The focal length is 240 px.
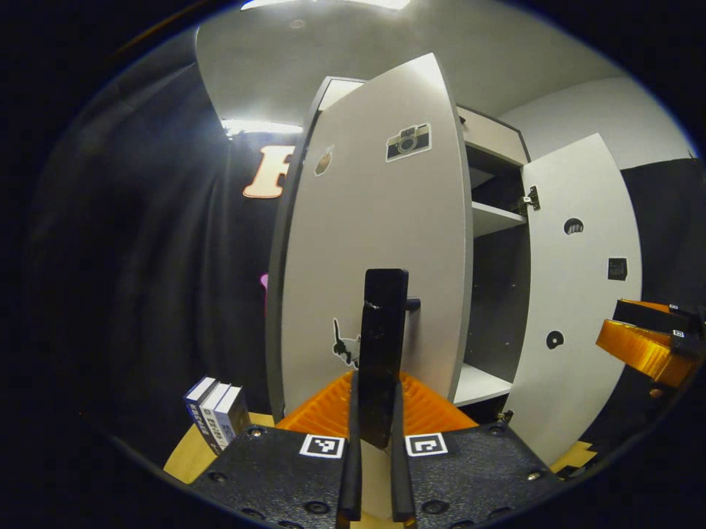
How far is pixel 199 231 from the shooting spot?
29.91 inches

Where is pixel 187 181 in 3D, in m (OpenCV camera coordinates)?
(-0.593, -0.328, 0.630)

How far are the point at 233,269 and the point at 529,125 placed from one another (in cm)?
219.6

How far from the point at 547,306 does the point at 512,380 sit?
0.727ft

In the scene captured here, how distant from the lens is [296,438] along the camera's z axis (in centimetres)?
6.1

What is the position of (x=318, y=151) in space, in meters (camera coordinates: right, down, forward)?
(-0.053, -0.185, 0.303)

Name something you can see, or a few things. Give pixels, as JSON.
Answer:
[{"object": "wooden floor", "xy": [186, 455]}]

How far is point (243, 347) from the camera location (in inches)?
30.58

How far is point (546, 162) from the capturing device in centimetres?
33.4

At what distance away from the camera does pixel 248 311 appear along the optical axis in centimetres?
80.0

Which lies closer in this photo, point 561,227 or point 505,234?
point 561,227

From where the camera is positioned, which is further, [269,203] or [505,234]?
[269,203]

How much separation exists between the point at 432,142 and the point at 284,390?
0.377 m

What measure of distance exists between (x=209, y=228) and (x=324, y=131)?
0.713m

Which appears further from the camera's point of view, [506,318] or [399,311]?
[506,318]

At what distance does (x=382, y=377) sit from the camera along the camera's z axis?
112mm

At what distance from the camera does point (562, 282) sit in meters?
0.309

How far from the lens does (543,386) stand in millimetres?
288
